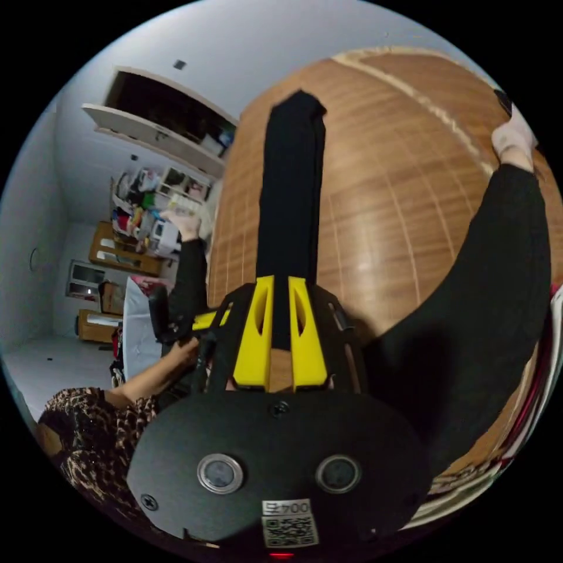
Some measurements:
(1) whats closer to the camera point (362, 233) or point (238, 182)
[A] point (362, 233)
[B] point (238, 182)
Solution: A
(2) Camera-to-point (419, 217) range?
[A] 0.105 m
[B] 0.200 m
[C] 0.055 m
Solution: B
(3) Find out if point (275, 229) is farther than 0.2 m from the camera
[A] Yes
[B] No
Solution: A
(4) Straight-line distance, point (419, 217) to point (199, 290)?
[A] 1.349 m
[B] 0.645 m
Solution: B
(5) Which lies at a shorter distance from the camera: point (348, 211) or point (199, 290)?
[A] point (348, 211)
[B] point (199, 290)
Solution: A
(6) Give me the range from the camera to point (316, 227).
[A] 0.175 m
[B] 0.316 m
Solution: B
